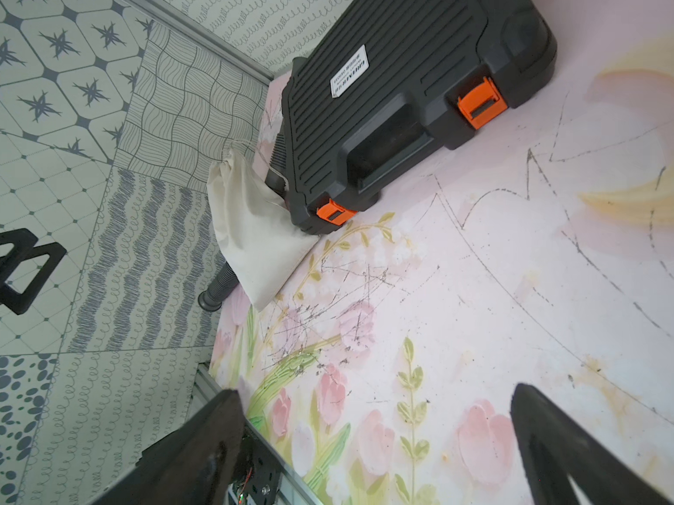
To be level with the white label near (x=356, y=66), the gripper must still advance thirty-nine centimetres.
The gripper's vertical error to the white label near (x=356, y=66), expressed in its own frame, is ten centimetres up.
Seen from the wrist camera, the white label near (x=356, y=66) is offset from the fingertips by three centimetres to the left.
